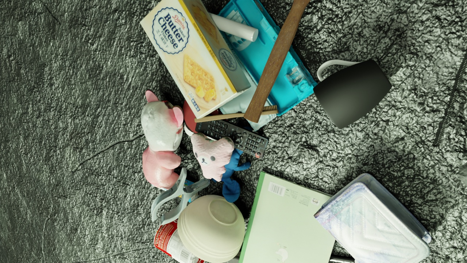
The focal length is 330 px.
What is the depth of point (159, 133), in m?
0.716
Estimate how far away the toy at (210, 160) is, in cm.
65.8
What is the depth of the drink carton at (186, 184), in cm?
82.7
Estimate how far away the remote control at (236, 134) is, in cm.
66.1
